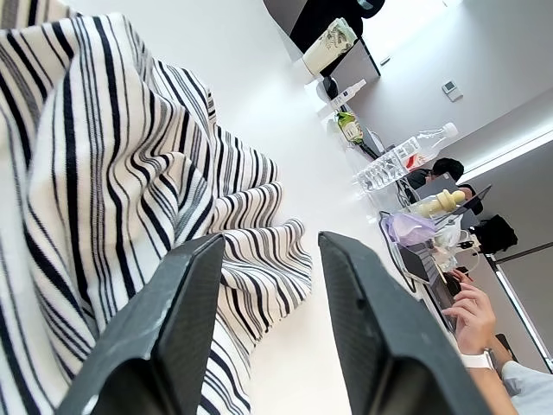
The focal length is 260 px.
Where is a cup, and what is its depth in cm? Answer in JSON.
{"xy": [327, 43], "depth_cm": 78.1}
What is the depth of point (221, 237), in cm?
9.6
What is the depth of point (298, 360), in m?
0.201
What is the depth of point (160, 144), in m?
0.173
